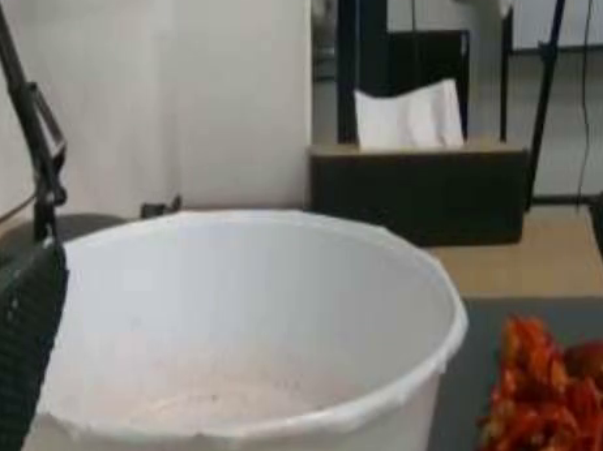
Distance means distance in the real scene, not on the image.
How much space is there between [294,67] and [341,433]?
526 millimetres

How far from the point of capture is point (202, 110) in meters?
0.716

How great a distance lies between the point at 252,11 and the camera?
0.689 meters

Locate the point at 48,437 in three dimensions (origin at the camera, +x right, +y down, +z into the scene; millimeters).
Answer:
(-87, 55, 216)

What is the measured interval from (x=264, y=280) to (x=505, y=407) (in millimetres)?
153

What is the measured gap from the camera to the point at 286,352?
0.404 metres

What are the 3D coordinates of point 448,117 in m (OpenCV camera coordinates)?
(0.164, -0.091, 0.722)

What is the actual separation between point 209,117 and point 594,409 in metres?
0.475

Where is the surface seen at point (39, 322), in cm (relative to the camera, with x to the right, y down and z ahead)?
(-4.4, 1.2, 10.4)

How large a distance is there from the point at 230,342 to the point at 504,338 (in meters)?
0.185

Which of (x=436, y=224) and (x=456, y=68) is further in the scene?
(x=456, y=68)

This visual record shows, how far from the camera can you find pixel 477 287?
587 mm

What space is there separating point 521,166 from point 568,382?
308 mm

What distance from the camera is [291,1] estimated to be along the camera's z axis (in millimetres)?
690

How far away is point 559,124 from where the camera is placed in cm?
280.7

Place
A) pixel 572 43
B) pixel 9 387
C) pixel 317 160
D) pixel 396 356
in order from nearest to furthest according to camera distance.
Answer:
pixel 9 387 → pixel 396 356 → pixel 317 160 → pixel 572 43

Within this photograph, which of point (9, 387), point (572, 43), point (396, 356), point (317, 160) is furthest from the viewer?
point (572, 43)

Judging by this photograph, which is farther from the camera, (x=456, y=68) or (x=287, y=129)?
(x=456, y=68)

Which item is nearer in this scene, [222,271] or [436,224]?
[222,271]

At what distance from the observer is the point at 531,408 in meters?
0.382

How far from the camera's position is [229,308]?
411 millimetres

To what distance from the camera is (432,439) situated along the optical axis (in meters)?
0.380

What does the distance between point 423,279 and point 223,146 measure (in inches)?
16.87
